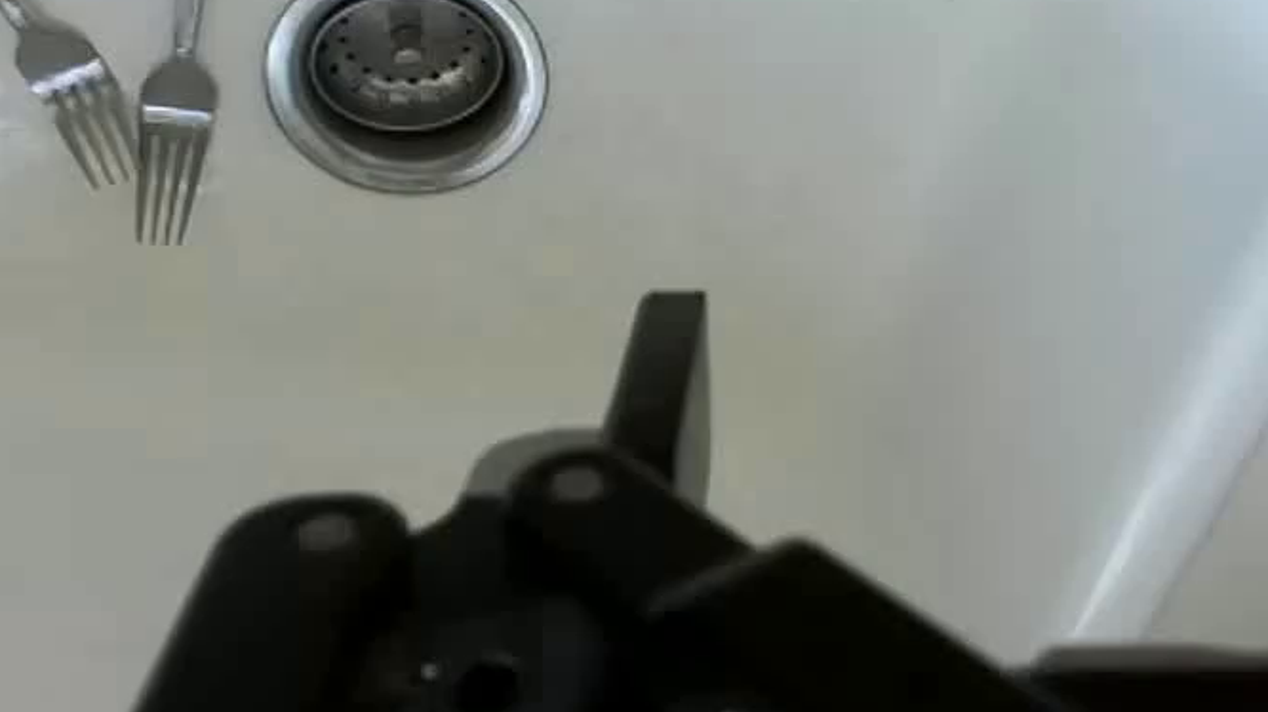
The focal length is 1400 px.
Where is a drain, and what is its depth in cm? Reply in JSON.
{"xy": [406, 58], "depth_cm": 59.3}
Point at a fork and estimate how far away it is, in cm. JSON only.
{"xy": [59, 61], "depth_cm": 54.4}
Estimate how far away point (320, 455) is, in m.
0.670
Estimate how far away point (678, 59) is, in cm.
60.8
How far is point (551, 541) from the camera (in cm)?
10.8
